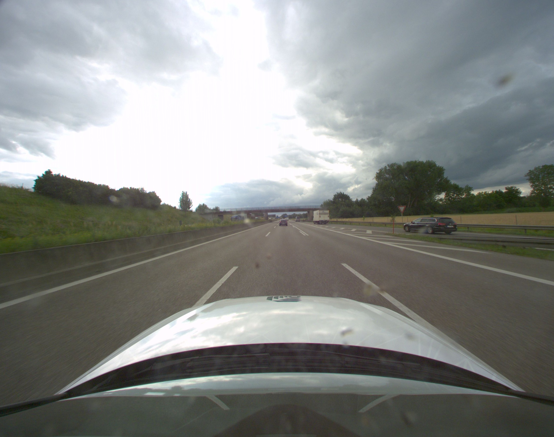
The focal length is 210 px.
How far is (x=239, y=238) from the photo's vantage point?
55.9ft

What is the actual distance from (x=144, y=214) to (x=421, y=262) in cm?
6419

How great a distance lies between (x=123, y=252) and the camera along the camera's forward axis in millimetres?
7588

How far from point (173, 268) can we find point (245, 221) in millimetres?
32294

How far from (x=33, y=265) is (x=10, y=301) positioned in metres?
1.06

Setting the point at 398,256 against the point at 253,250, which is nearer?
the point at 398,256

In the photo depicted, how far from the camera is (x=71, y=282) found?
17.5ft

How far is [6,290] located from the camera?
4.32 m

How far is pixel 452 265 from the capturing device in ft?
20.6

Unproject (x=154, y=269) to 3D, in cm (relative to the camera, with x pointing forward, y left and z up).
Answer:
(664, 404, -164)

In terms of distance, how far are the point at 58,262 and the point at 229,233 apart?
16686mm

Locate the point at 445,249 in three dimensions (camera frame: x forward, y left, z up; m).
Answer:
(9.22, -7.32, -1.43)

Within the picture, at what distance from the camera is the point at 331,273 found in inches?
221

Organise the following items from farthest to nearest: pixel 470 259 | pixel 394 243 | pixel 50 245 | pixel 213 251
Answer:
pixel 394 243, pixel 213 251, pixel 470 259, pixel 50 245

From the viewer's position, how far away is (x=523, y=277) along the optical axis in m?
4.99

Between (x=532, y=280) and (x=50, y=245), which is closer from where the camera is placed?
(x=532, y=280)

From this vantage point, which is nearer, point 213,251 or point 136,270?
point 136,270

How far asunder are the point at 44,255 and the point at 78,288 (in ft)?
4.53

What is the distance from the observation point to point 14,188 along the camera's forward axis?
35.7m

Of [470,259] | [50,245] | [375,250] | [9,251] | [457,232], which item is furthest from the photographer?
[457,232]

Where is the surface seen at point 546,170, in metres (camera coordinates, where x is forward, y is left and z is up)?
(77.29, -99.10, 17.10)

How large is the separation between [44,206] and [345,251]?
48789mm

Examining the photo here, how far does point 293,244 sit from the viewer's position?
12.3 metres
